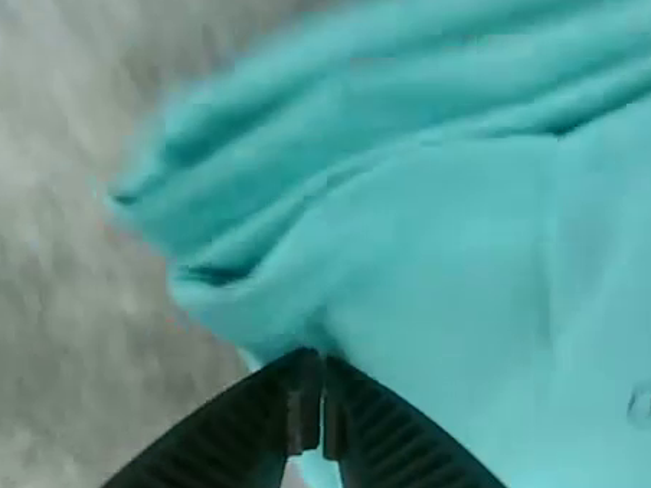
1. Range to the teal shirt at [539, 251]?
5.0in.
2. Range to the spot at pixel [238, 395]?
4.5in.
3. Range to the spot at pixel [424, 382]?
5.7in.
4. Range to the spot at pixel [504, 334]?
5.4in.
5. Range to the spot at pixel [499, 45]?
4.3in.
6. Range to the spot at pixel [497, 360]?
5.5in.
